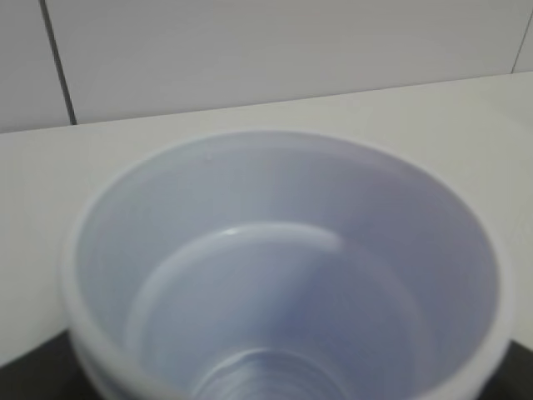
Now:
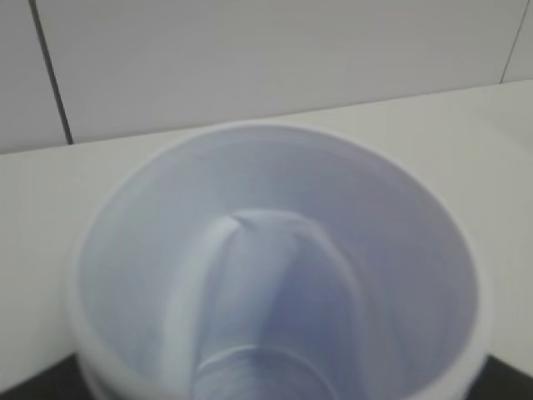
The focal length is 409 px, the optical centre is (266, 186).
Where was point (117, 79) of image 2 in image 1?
[122, 58]
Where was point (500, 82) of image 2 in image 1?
[511, 71]
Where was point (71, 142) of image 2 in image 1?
[74, 122]
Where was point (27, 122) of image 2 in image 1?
[29, 101]
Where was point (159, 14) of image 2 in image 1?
out of view
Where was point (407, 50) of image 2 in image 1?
[416, 36]
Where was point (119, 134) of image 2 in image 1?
[122, 116]
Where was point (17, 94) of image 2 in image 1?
[20, 71]
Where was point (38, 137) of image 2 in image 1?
[41, 116]
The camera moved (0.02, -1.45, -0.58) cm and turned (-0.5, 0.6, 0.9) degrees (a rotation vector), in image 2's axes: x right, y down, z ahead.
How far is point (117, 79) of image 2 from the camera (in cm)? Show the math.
In image 1: (122, 58)
Lens distortion: small
Corrected for the turn = (122, 58) rotated by (0.5, -0.6, -0.9) degrees = (115, 56)
Shift in y = 56 - 79 = -23 px
Pixels from centre = 56 - 186 = -130 px
Depth = (focal length × move down - pixels from centre × move ahead) / shift = (409 × (-1.45) - (-130) × (-0.58)) / (-23) = (-593.05 - 75.4) / (-23) = -668.45 / (-23) = 29.1 cm
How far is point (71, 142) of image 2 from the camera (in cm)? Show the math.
In image 1: (74, 122)
Lens distortion: small
Corrected for the turn = (74, 122) rotated by (0.5, -0.6, -0.9) degrees = (67, 121)
Shift in y = 121 - 142 = -21 px
Pixels from centre = 121 - 186 = -65 px
Depth = (focal length × move down - pixels from centre × move ahead) / shift = (409 × (-1.45) - (-65) × (-0.58)) / (-21) = (-593.05 - 37.7) / (-21) = -630.75 / (-21) = 30.0 cm
